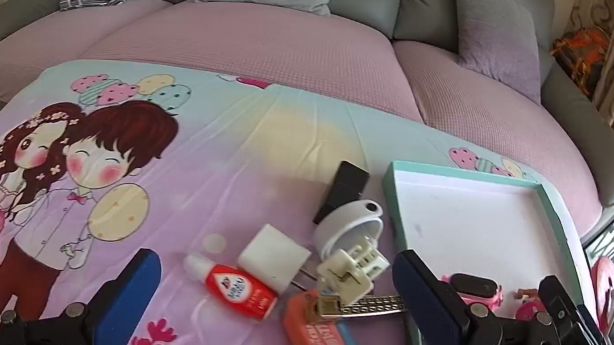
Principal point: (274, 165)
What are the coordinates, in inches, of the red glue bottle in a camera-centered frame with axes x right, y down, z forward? (-0.9, 3.3, 7.1)
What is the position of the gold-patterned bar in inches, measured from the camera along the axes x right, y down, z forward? (2.4, 3.5, 6.5)
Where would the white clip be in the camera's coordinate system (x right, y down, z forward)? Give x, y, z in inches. (2.0, 2.4, 6.5)
